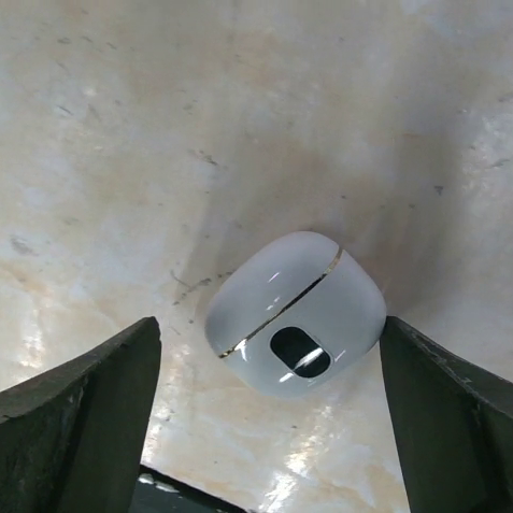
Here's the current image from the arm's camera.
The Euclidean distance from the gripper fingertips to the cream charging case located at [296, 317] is 0.8 in.
